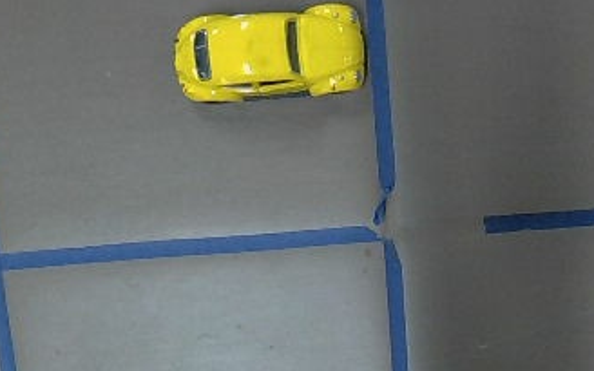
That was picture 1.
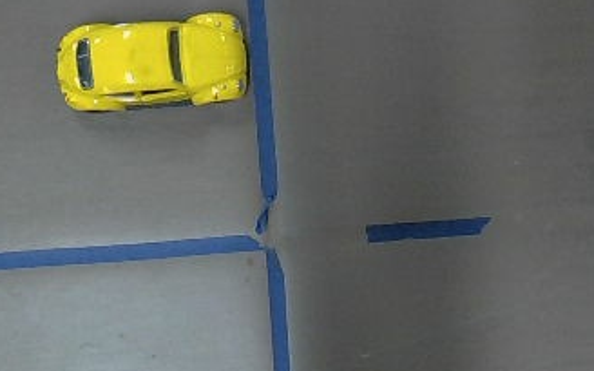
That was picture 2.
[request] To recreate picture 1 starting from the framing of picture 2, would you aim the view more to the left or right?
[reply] left
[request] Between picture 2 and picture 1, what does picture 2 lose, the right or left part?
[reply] left
